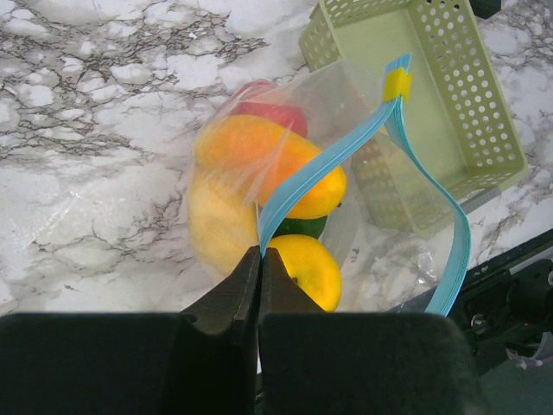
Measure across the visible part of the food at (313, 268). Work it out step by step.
Physical size ≈ 6.1 cm
Edge pixels: (284, 236), (339, 296)
Size in pixels = √((339 - 284)² + (296 - 236)²) = 81 px
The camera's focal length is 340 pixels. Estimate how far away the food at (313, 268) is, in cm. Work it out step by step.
Depth = focal length · physical size / size in pixels = 340 · 6.1 / 81 = 25.6 cm
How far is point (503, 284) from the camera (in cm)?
52.4
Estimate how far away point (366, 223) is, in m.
0.456
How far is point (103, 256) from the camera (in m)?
0.348
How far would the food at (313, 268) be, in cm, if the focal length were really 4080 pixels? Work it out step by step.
Depth = focal length · physical size / size in pixels = 4080 · 6.1 / 81 = 307.3 cm
